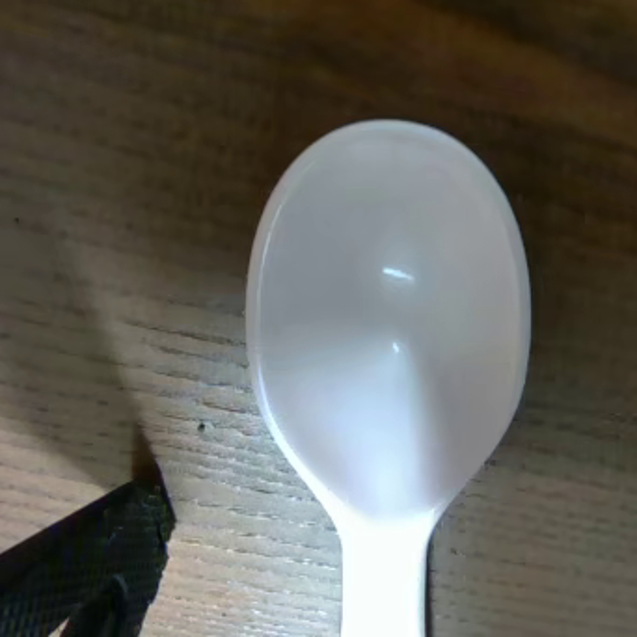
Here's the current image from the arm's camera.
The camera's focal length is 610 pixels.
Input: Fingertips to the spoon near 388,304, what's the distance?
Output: I'd put it at 4.1 cm.
